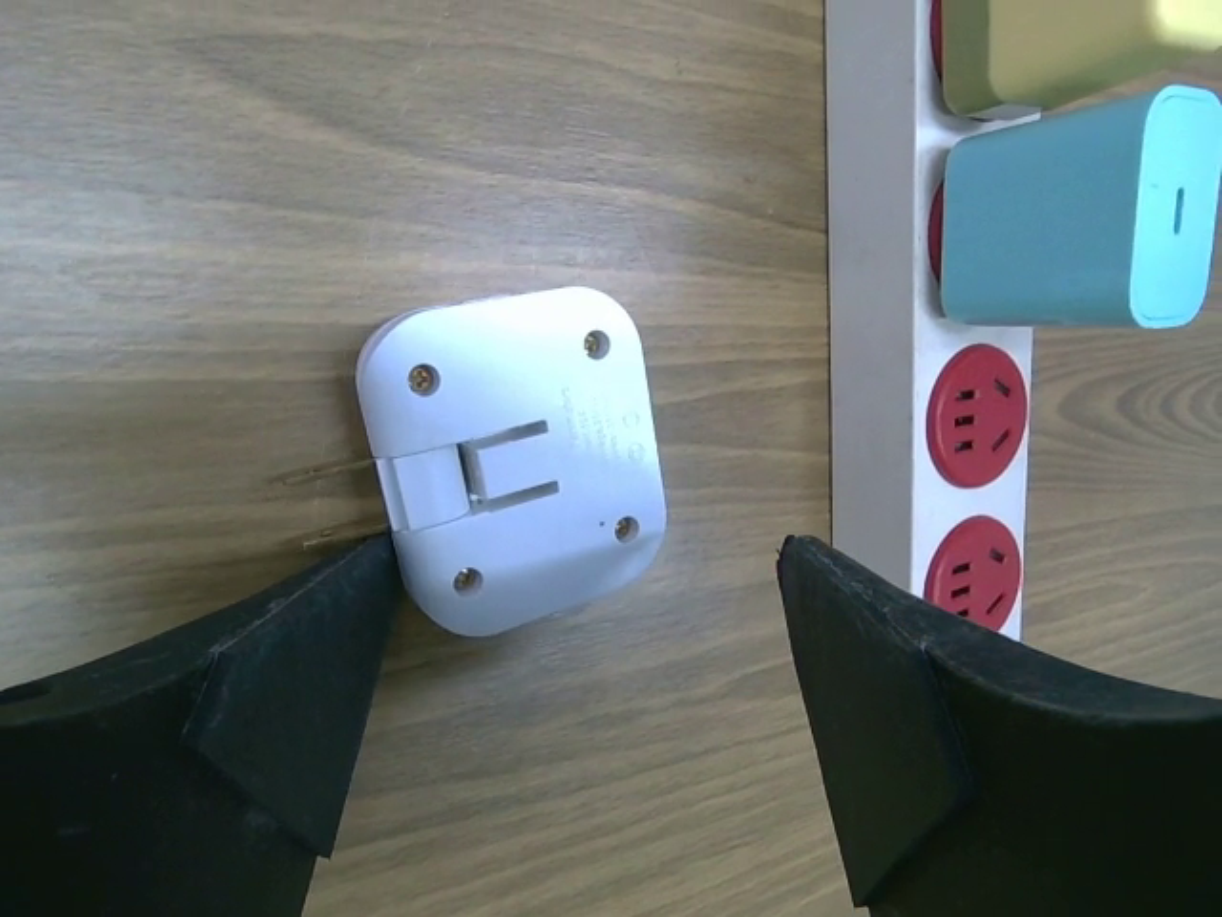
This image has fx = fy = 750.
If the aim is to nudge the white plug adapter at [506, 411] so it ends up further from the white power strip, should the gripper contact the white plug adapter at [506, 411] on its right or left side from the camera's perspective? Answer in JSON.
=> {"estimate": "right"}
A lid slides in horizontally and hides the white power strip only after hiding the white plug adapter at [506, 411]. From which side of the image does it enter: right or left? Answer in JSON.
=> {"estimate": "left"}
